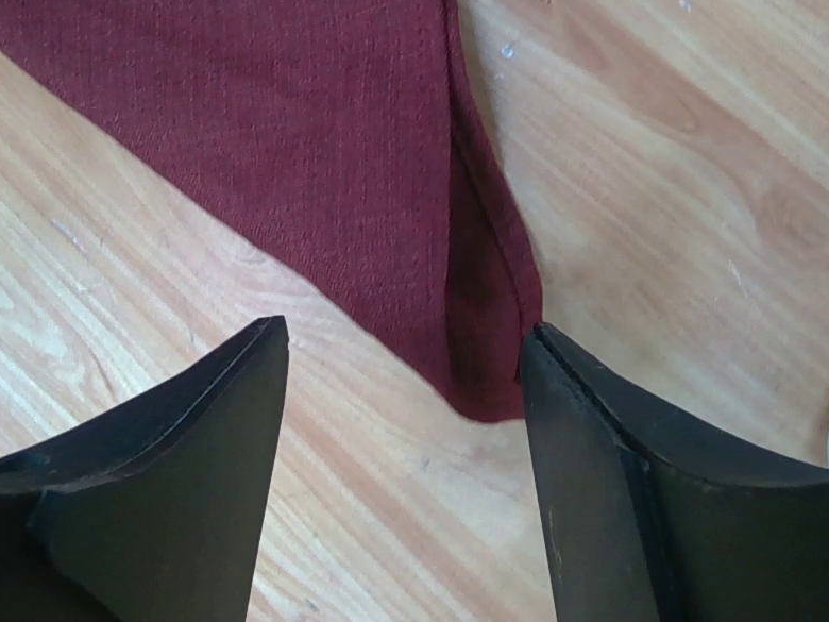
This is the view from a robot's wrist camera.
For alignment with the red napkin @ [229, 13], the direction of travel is left.
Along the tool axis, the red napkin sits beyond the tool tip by 4.0 inches.
